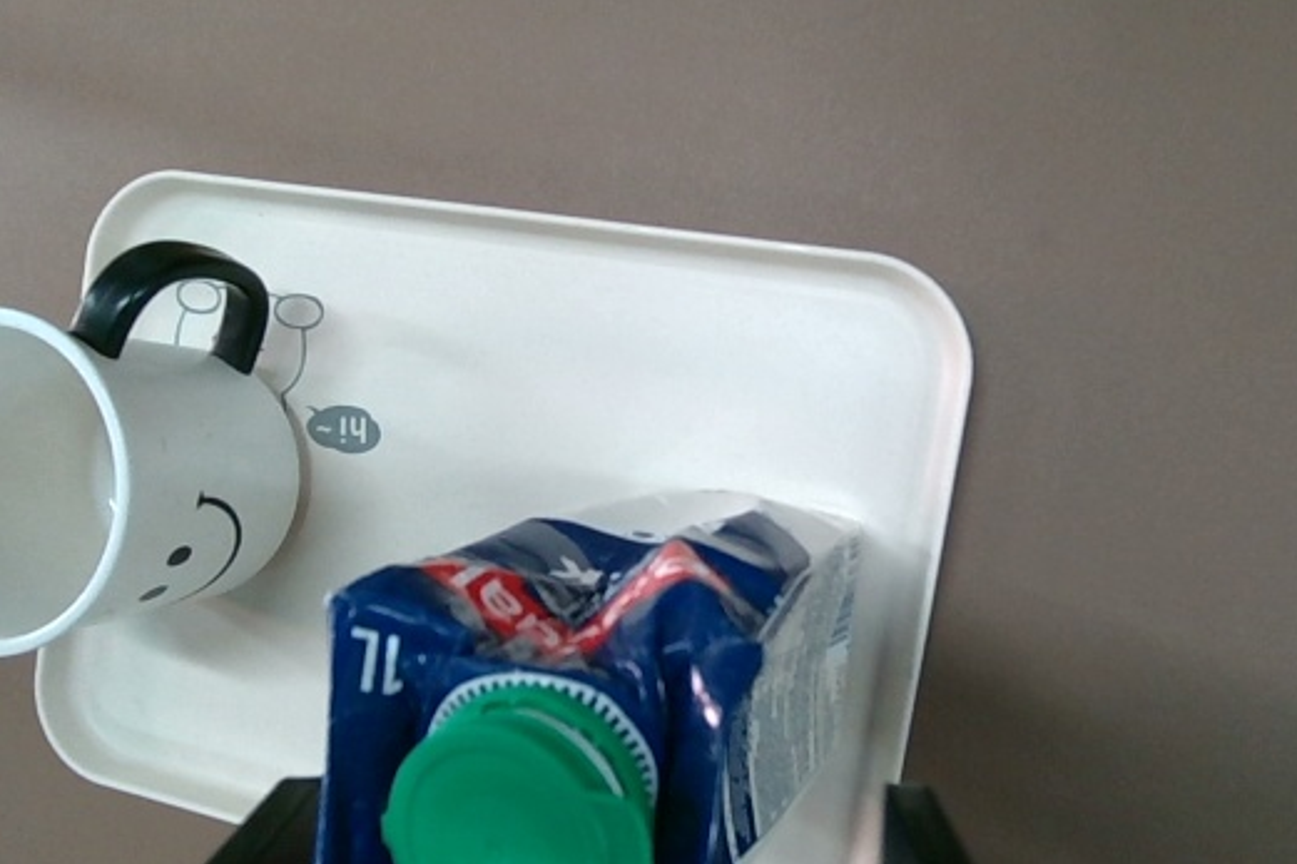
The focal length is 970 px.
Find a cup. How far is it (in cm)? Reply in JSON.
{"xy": [73, 481], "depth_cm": 32.2}
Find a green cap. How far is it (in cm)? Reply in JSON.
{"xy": [516, 822], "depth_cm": 11.0}
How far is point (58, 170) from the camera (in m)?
0.358
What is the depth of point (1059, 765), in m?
0.284
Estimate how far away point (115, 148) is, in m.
0.353
